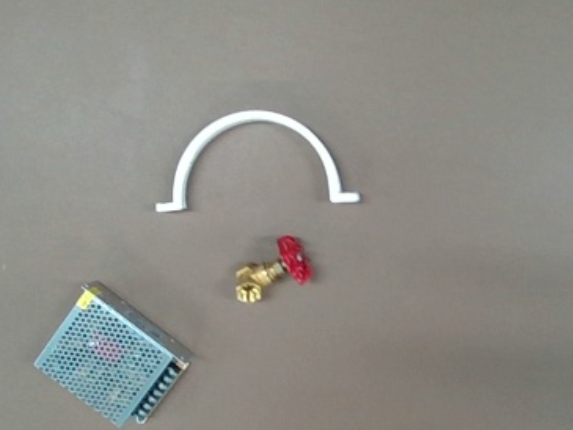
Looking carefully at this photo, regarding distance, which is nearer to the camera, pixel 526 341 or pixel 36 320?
pixel 526 341

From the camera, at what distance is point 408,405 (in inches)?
24.45

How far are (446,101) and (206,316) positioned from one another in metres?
0.326

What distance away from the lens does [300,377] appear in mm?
629

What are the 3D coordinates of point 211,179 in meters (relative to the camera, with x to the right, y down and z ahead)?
(-0.076, -0.034, 0.628)

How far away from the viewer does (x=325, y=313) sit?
62.4cm

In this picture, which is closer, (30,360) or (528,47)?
(528,47)

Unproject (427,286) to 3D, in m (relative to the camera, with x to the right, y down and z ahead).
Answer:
(0.145, 0.074, 0.614)

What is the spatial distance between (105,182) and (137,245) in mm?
71

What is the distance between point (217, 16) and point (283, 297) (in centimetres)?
28.6

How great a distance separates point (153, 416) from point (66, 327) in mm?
134

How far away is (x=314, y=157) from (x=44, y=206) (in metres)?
0.284

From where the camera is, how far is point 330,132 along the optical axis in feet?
2.022

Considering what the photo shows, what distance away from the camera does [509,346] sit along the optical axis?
2.002ft

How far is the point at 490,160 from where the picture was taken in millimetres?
605

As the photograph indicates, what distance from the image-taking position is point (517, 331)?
0.609m

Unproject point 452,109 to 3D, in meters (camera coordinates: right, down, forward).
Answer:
(0.164, -0.103, 0.606)

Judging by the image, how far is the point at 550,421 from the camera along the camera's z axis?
610mm

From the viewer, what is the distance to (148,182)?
0.633 metres

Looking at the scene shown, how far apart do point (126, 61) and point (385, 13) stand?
260mm
